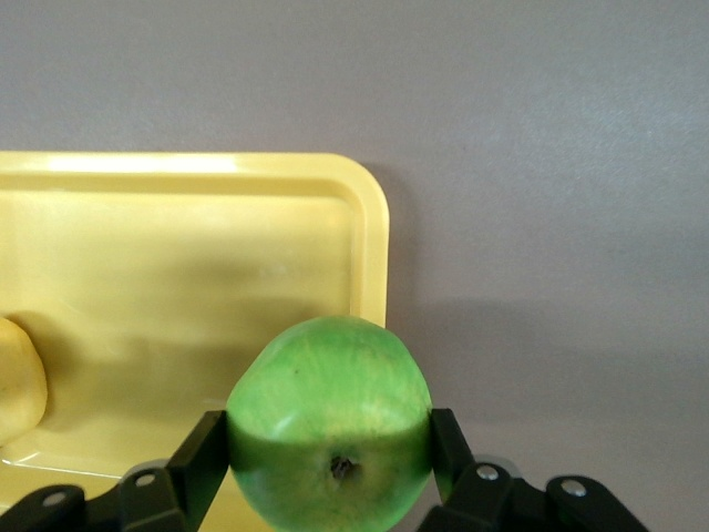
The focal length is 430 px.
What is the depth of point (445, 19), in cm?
24.3
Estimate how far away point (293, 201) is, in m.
0.27
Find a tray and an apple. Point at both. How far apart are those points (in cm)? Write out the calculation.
Tray: at (153, 268), depth ≈ 29.0 cm
Apple: at (328, 410), depth ≈ 12.9 cm
Difference across the image ≈ 13.7 cm
Depth difference = 29.0 - 12.9 = 16.1 cm
Total distance = √(difference across the image² + depth difference²) = √(13.7² + 16.1²) = 21.1 cm
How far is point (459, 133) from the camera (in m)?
0.25
